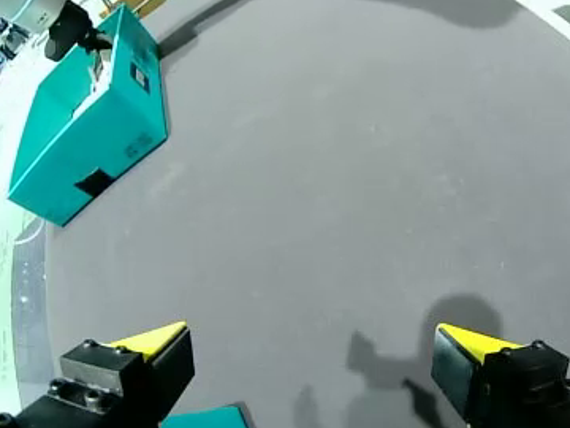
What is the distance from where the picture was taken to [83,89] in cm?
69.6

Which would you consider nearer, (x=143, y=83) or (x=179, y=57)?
(x=143, y=83)

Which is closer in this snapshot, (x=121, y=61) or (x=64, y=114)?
(x=121, y=61)

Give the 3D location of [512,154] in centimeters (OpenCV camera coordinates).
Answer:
(23.9, -6.3, 29.3)

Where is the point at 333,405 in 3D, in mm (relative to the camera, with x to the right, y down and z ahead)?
(40, 179, 275)

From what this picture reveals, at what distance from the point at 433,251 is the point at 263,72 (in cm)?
36.1

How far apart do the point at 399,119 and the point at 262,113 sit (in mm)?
187

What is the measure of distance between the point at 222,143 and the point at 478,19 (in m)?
0.424

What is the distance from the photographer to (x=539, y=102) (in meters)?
0.298

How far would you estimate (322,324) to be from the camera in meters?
0.310

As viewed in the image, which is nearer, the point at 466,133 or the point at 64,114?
the point at 466,133

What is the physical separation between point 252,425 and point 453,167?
34.1 cm

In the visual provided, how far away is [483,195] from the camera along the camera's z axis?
0.292 m

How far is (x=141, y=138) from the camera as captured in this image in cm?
48.6

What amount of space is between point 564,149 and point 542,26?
0.236 m

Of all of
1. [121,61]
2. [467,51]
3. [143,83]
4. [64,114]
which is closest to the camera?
[467,51]

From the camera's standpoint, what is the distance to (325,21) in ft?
1.591

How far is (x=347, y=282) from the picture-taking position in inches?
12.42

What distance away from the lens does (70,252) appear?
51.6cm

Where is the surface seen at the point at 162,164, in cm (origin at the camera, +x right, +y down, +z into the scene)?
(-19.0, -7.5, 49.0)

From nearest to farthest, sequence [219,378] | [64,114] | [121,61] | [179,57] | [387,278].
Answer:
[387,278] < [219,378] < [121,61] < [179,57] < [64,114]

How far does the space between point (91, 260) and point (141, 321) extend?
0.168 metres

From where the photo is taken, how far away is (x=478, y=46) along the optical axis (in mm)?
358
